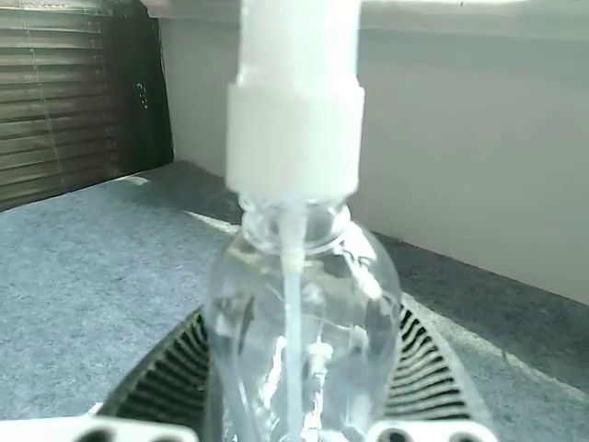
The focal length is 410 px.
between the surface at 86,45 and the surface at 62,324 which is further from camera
The surface at 86,45
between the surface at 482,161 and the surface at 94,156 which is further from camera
The surface at 94,156
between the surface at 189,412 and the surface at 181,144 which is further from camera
The surface at 181,144
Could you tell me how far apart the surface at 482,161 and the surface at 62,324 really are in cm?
43.6 cm
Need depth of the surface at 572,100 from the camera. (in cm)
36.4 cm
